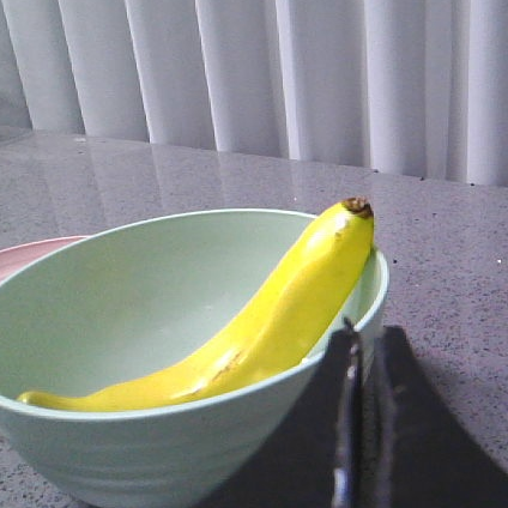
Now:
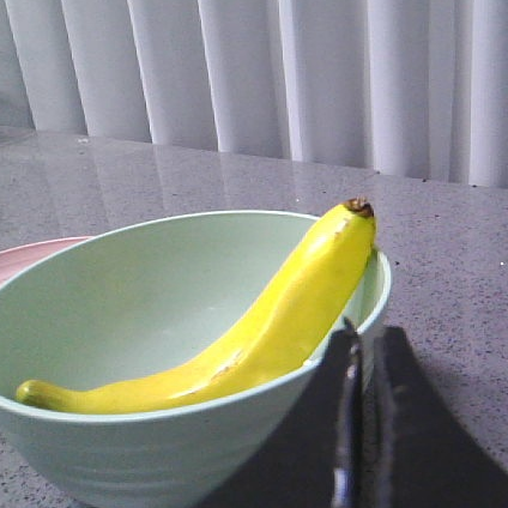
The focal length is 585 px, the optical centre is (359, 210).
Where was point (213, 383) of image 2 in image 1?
[213, 383]
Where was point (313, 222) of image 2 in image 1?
[311, 220]
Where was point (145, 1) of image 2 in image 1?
[142, 1]
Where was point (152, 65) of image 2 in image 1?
[150, 64]
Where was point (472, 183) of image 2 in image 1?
[470, 182]
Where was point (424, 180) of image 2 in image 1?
[422, 178]
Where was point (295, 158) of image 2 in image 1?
[293, 157]
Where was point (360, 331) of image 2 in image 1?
[357, 328]
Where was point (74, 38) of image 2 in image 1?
[72, 38]
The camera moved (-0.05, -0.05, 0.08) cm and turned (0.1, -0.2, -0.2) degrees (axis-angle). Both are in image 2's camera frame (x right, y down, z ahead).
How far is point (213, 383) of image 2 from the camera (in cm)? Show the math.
In image 1: (213, 383)
Lens distortion: small
Corrected for the turn = (213, 383) rotated by (-0.1, 0.2, 0.2) degrees = (214, 383)
Disparity in x = 214 − 213 = 1 px, too small to triangulate
Estimated depth ≈ 27.1 cm
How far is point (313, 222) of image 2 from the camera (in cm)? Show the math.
In image 1: (311, 220)
Lens distortion: small
Corrected for the turn = (311, 220) rotated by (-0.1, 0.2, 0.2) degrees = (313, 221)
Disparity in y = 221 − 222 = -1 px, too small to triangulate
Estimated depth ≈ 35.3 cm
